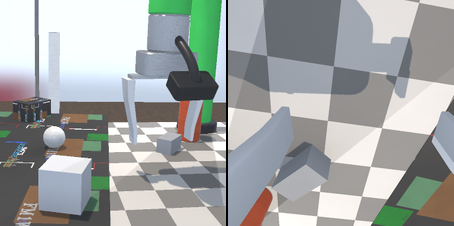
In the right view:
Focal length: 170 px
[INFO] depth at the block at (302, 174): 16.3 centimeters
[INFO] the spot at pixel (318, 199) minus the spot at pixel (413, 91) depth: 8.4 centimeters
[INFO] Distance (the block at (302, 174), the spot at pixel (305, 127)): 4.4 centimeters
[INFO] the spot at pixel (265, 8) z-depth: 11.8 centimeters
[INFO] which farther the spot at pixel (305, 127) vs the spot at pixel (439, 40): the spot at pixel (305, 127)
